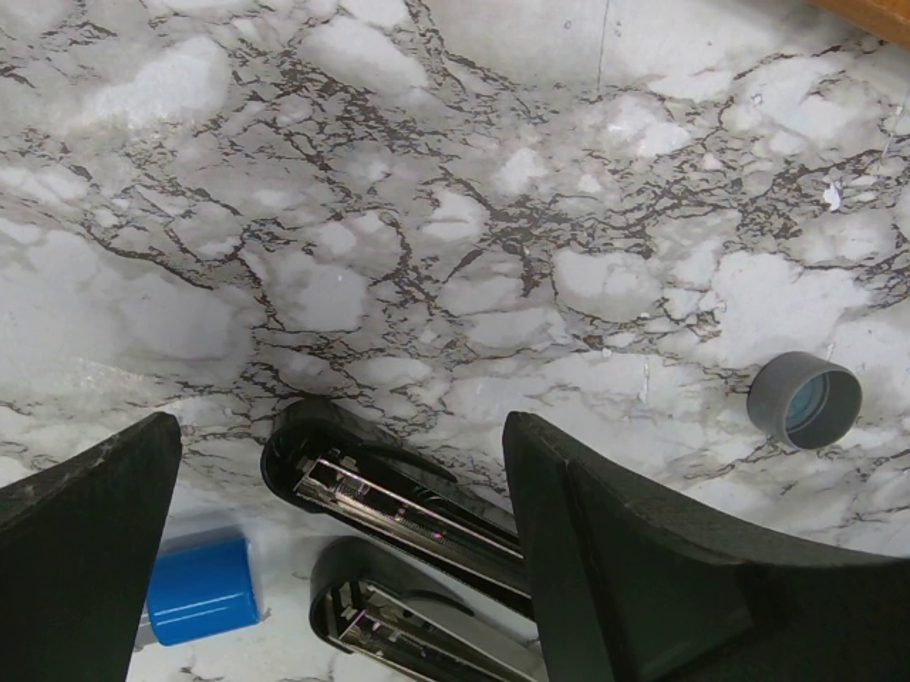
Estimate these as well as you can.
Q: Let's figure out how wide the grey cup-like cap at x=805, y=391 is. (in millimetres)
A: 36
